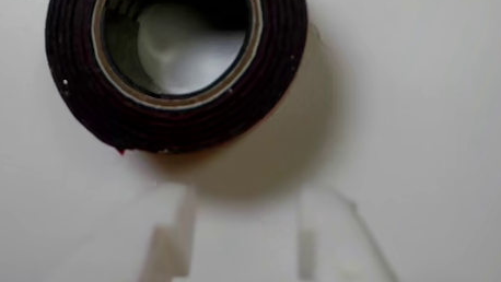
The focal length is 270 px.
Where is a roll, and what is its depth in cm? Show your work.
Location: (85, 94)
Edges: (46, 25), (307, 25)
Size in pixels = 307 - 46 = 261 px
Real size ≈ 13.8 cm
Distance = focal length * real size / size in pixels = 270 * 13.8 / 261 = 14.3 cm
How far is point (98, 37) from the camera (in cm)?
14.2
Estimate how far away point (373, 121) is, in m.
0.171
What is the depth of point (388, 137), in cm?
17.0
